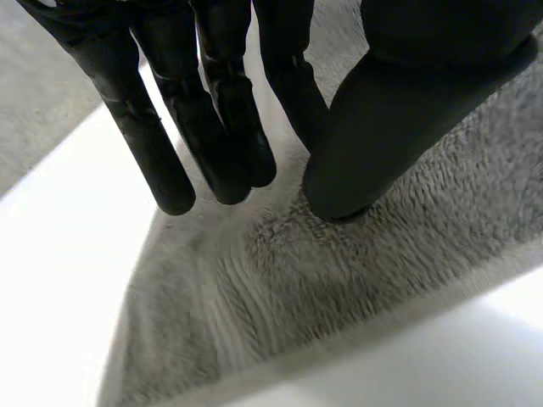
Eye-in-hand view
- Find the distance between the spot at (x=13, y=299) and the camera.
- 33.1 cm.
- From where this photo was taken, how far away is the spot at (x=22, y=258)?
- 37.1 cm.
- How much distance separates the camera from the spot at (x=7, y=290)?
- 34.5 cm.
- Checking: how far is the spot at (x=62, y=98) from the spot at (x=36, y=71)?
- 4.7 cm.
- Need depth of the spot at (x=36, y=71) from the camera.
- 49.0 cm.
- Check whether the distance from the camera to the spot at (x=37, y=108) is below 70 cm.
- Yes.
